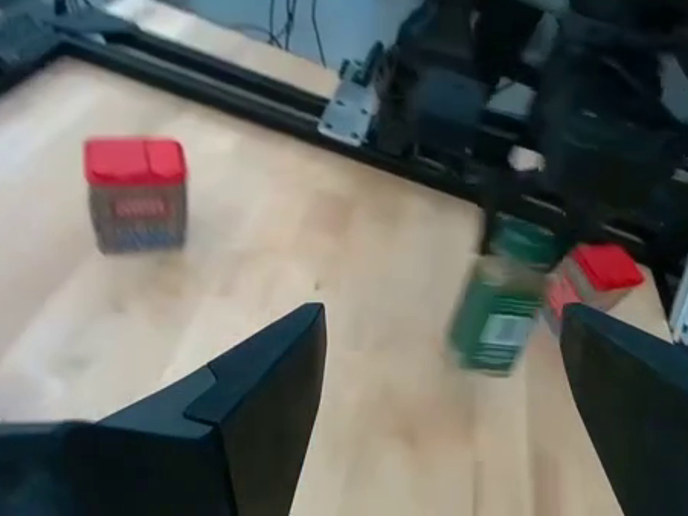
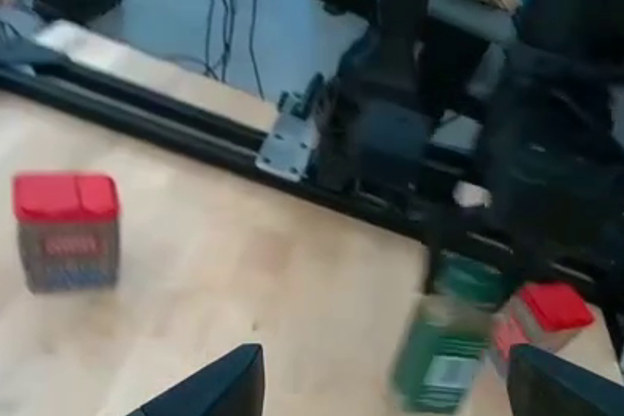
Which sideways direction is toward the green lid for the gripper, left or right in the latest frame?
Right.
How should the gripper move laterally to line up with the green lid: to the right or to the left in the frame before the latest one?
Right.
